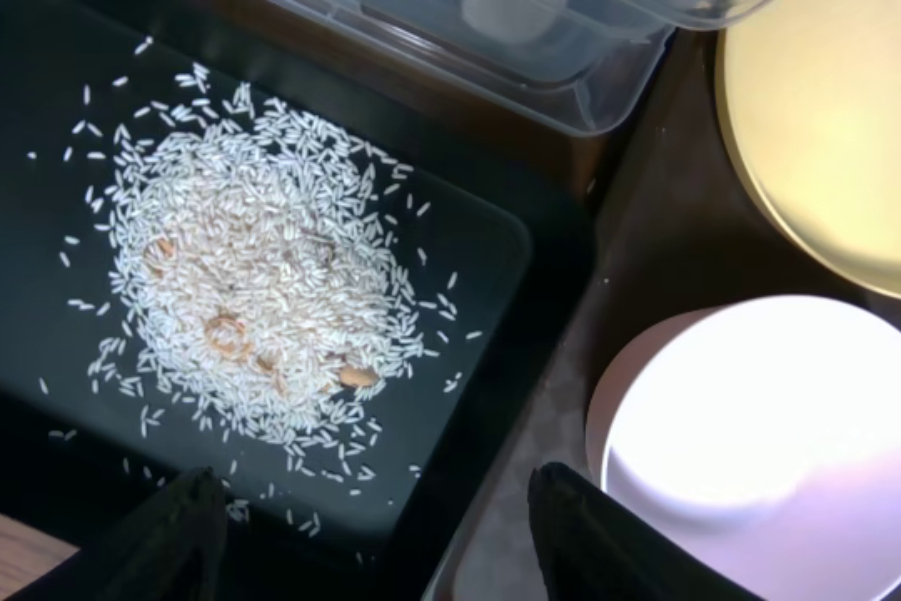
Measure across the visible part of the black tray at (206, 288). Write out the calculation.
Actual size ≈ 18.8 cm
Endpoints: (105, 523), (303, 63)
Apparent size = √((303 − 105)² + (523 − 63)²) = 501 px
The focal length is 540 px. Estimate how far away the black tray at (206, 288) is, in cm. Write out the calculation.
Depth = focal length × actual size / apparent size = 540 × 18.8 / 501 = 20.3 cm
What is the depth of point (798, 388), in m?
0.217
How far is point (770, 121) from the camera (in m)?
0.210
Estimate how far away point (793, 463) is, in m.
0.224
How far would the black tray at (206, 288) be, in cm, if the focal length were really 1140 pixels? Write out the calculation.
Depth = focal length × actual size / apparent size = 1140 × 18.8 / 501 = 42.8 cm
